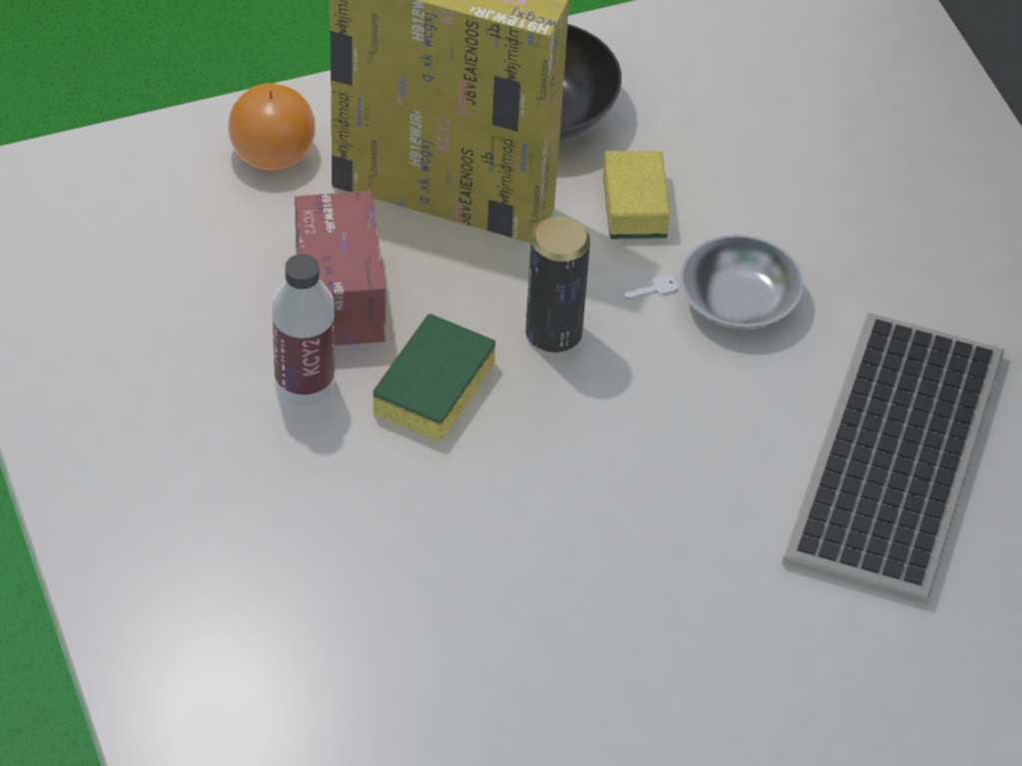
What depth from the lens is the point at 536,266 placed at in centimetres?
274.5

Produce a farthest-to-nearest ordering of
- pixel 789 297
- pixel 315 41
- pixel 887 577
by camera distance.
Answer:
pixel 315 41 → pixel 789 297 → pixel 887 577

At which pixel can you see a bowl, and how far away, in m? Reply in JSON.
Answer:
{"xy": [741, 281], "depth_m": 2.885}

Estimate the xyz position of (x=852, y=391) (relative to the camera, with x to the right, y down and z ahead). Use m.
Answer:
(0.309, 0.008, 2.788)

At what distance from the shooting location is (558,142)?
2.869 m

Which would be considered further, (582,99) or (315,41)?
(315,41)

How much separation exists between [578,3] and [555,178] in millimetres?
1646

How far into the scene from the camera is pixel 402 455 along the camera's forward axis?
274.1cm

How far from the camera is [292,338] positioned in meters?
2.705

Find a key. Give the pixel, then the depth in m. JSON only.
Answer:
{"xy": [658, 286], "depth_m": 2.877}

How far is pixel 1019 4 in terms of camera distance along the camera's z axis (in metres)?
2.973

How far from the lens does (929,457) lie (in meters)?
2.740

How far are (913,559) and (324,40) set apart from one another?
1.984m

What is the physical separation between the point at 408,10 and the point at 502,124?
0.469 feet

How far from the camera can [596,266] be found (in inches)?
113.99

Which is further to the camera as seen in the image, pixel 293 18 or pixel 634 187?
pixel 293 18

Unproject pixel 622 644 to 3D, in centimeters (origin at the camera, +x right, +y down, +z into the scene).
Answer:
(9.4, 22.2, 261.8)

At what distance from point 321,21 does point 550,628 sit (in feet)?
6.570

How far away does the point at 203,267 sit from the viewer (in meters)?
2.876
